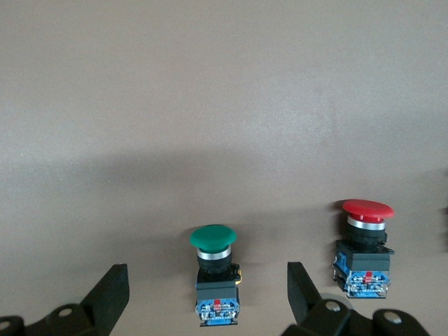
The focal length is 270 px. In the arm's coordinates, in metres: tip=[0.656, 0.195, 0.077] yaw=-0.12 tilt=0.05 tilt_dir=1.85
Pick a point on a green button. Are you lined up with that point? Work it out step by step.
Green button: pixel (214, 274)
Spot straight below the gripper: (212, 237)
Offset right in the image: about 0.001 m
Offset up in the image: about -0.031 m
Image right, in the arm's axes = (cos(yaw), sin(yaw)) = (cos(-0.12), sin(-0.12)) = (0.993, -0.120)
Image up, in the arm's axes = (-sin(yaw), cos(yaw)) = (0.120, 0.993)
Move = offset right * image right + offset up * image up = 0.001 * (0.993, -0.120) + (-0.031) * (0.120, 0.993) = (-0.003, -0.031) m
Goal = tip + move = (0.656, 0.195) + (-0.003, -0.031) = (0.653, 0.164) m
Length of the move = sqrt((-0.003)^2 + (-0.031)^2) = 0.031 m
Lined up (within 0.02 m)? 0.031 >= 0.02, so no
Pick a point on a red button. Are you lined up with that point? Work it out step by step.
Red button: pixel (365, 246)
Spot straight below the gripper: (212, 237)
Offset right in the image: about 0.124 m
Offset up in the image: about -0.009 m
Image right, in the arm's axes = (cos(yaw), sin(yaw)) = (cos(-0.12), sin(-0.12)) = (0.993, -0.120)
Image up, in the arm's axes = (-sin(yaw), cos(yaw)) = (0.120, 0.993)
Move = offset right * image right + offset up * image up = 0.124 * (0.993, -0.120) + (-0.009) * (0.120, 0.993) = (0.122, -0.024) m
Goal = tip + move = (0.656, 0.195) + (0.122, -0.024) = (0.778, 0.171) m
Length of the move = sqrt(0.122^2 + (-0.024)^2) = 0.124 m
Lined up (within 0.02 m)? 0.124 >= 0.02, so no
